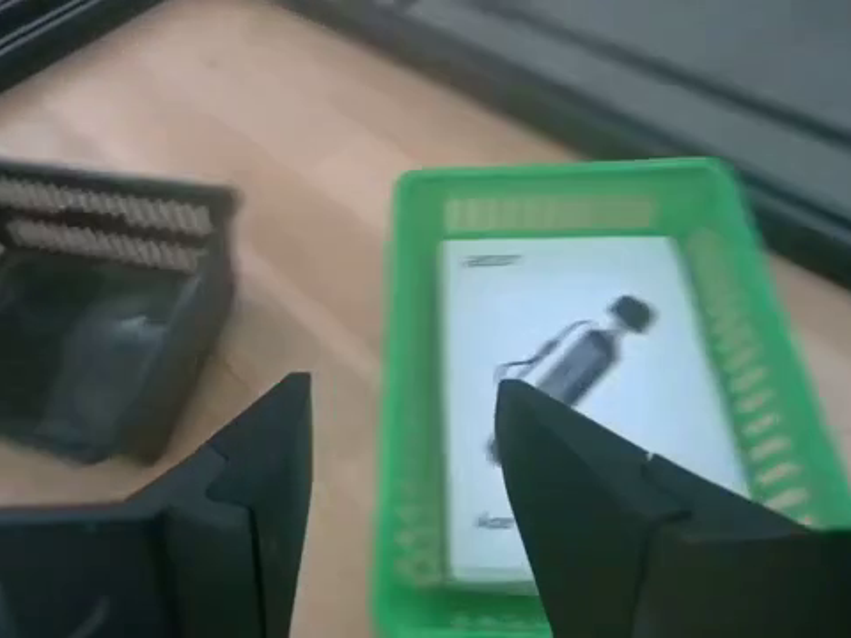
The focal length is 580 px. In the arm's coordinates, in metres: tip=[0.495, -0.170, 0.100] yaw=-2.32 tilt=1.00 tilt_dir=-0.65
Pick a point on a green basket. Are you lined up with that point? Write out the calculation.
Green basket: at (671, 197)
Where the gripper would land if lowered vertically: (436, 524)
Error right in the image ≈ 0.093 m
Error up in the image ≈ 0.108 m
Image right, in the arm's axes = (cos(yaw), sin(yaw)) = (cos(-2.32), sin(-2.32)) = (-0.681, -0.732)
Image up, in the arm's axes = (-sin(yaw), cos(yaw)) = (0.732, -0.681)
Move = error right × image right + error up × image up = 0.093 × (-0.681, -0.732) + 0.108 × (0.732, -0.681) = (0.016, -0.142) m
New position = tip + move = (0.495, -0.170) + (0.016, -0.142) = (0.511, -0.312) m
Distance to move = √(0.016² + (-0.142)²) = 0.143 m
Lined up (within 0.02 m)? 0.143 ≥ 0.02, so no
